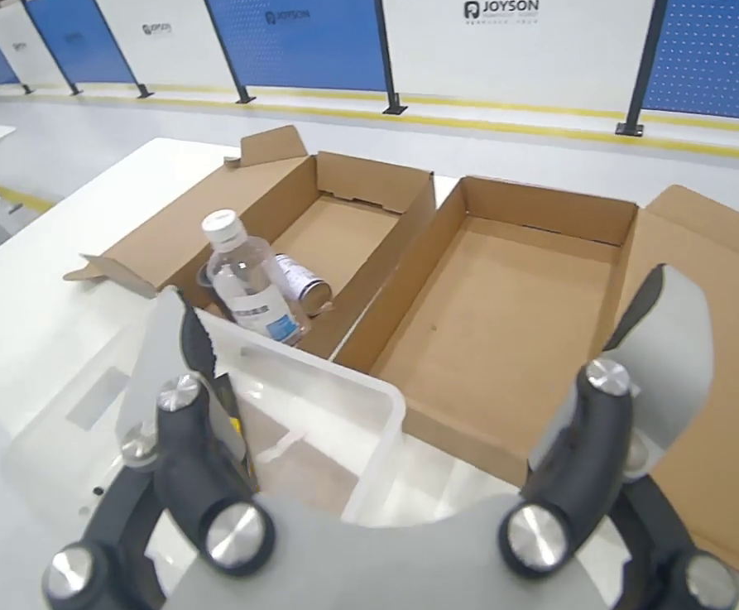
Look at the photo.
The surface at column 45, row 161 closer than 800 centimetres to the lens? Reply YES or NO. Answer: YES.
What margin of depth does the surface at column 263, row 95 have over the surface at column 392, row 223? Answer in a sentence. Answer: The camera's distance to the surface at column 263, row 95 is greater than its distance to the surface at column 392, row 223 by 276 centimetres.
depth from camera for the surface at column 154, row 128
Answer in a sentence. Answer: The distance from the camera to the surface at column 154, row 128 comes out to 332 centimetres.
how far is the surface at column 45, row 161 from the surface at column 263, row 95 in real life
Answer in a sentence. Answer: The surface at column 263, row 95 and the surface at column 45, row 161 sit about 190 centimetres from each other.
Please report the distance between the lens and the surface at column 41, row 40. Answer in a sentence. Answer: From the lens, the surface at column 41, row 40 is about 410 centimetres away.
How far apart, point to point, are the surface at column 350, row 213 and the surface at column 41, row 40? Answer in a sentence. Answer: The surface at column 350, row 213 and the surface at column 41, row 40 sit about 574 centimetres from each other.
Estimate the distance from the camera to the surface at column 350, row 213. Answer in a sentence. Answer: The z-distance from the camera to the surface at column 350, row 213 is 61 centimetres.
